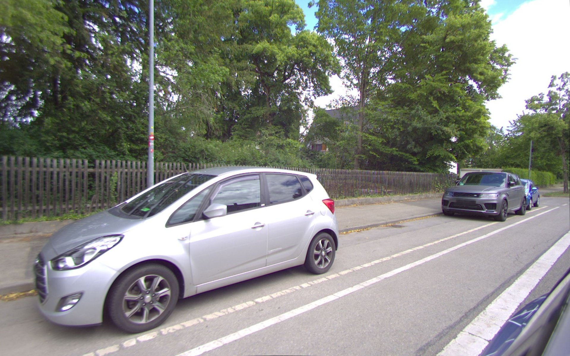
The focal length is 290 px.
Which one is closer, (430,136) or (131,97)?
(131,97)

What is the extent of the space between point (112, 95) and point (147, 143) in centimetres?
172

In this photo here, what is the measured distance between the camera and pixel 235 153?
972 cm

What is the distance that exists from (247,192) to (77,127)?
20.5 feet

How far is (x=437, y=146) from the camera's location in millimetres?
17805

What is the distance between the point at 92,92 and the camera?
772 cm

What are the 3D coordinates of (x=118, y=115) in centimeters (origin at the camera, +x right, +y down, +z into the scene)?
(-426, -149, 773)

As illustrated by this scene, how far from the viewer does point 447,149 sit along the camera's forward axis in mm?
17330

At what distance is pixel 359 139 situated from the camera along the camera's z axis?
65.8 feet

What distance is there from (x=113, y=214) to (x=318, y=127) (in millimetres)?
25725

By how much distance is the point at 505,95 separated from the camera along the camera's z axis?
64.8 feet

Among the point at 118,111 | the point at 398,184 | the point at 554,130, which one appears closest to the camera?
the point at 118,111

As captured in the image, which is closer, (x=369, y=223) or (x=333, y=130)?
(x=369, y=223)

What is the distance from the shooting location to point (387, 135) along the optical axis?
19498mm

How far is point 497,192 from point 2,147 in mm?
13860

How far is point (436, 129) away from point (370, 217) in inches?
413

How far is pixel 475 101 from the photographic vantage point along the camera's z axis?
16926 mm

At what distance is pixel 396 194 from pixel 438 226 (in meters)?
5.83

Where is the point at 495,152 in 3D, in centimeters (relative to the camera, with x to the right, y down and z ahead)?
(3502, -341, 4814)

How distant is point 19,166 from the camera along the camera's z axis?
223 inches

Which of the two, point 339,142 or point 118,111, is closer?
point 118,111

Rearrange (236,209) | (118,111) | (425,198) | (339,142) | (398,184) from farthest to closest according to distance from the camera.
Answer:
(339,142)
(425,198)
(398,184)
(118,111)
(236,209)

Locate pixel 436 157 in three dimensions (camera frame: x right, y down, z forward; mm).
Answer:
(10049, -1051, 19069)
